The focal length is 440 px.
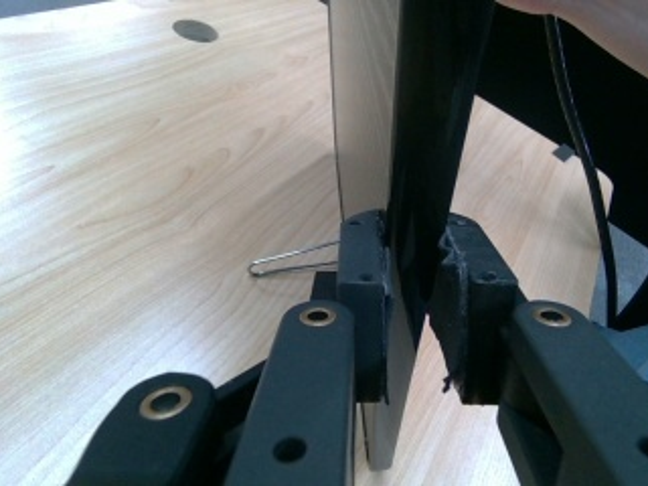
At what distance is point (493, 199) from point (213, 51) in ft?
1.14

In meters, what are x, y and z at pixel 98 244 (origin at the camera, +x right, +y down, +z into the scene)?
(-0.148, 0.001, 0.303)

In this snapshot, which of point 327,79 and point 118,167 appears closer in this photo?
point 118,167

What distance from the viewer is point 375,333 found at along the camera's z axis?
81 millimetres

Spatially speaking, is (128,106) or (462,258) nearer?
(462,258)

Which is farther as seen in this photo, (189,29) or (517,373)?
(189,29)

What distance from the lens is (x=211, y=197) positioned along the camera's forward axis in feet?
1.17

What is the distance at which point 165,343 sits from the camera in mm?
271

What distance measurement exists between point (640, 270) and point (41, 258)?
1.50 metres

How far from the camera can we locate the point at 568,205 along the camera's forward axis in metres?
0.49

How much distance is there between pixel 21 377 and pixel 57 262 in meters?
0.07

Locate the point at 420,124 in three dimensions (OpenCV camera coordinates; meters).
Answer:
(0.018, -0.022, 0.081)

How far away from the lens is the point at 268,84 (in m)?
0.48

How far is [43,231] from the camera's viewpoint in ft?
0.98

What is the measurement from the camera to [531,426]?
69mm

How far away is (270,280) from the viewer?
1.048 feet

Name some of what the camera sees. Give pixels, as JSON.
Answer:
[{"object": "board", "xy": [363, 112]}]

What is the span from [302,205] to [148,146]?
0.14 m
